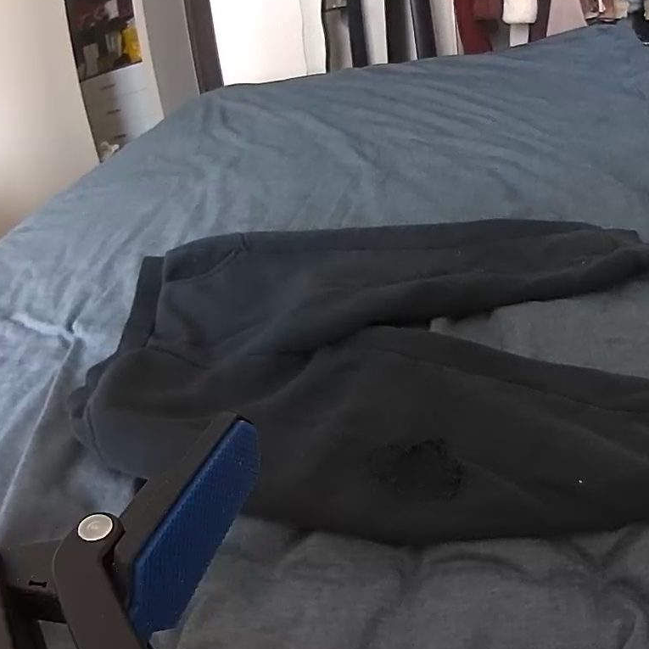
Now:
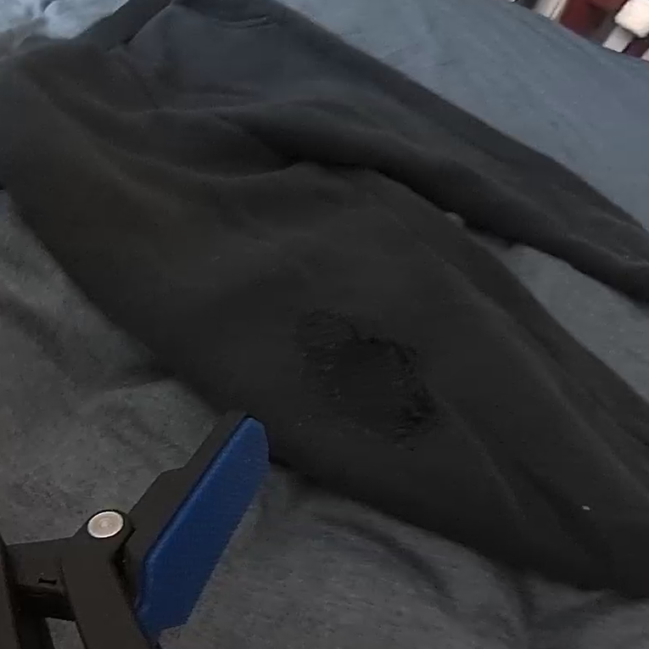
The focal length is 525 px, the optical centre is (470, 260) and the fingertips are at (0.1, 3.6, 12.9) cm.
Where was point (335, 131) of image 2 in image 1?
[327, 319]
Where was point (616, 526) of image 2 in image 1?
[610, 485]
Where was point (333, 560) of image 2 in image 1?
[448, 580]
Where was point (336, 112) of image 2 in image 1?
[320, 303]
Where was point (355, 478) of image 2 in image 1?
[439, 530]
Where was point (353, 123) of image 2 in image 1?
[336, 303]
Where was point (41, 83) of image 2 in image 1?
[128, 406]
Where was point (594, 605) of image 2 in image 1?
[627, 537]
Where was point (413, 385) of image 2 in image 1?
[448, 461]
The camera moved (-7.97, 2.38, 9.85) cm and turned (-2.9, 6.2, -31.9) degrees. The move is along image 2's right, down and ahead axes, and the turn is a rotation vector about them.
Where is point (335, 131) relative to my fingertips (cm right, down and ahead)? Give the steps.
In image 1: (327, 319)
Lens distortion: small
Without the rotation = (327, 319) rotated by (2.9, -6.2, 31.9) degrees = (264, 192)
Disparity in x = 264 − 335 = -71 px
Pixels from centre = 264 − 470 = -206 px
Depth = (focal length × move right − pixels from centre × move ahead) / disparity = (525 × (-7.97) − (-206) × 9.85) / (-71) = (-4184.25 − (-2029.1)) / (-71) = -2155.15 / (-71) = 30.4 cm
Right of the camera ≈ -8.2 cm
Down from the camera ≈ -7.8 cm
Offset = (right, down, depth) − fingertips = (-8.2, -7.8, 30.4) − (0.1, 3.6, 12.9) = (-8.3, -11.4, 17.5) cm
If I closed now, would that point be between the fingertips? no
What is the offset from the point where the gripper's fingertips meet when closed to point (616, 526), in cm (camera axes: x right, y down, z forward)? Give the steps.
In image 1: (610, 485)
Lens distortion: too large to triangulate
Depth ≈ 17.6 cm
Right of the camera ≈ 5.5 cm
Down from the camera ≈ 10.1 cm
Offset = (right, down, depth) − fingertips = (5.5, 10.1, 17.6) − (0.1, 3.6, 12.9) = (5.4, 6.5, 4.7) cm
If I closed now, would that point be between the fingertips? no
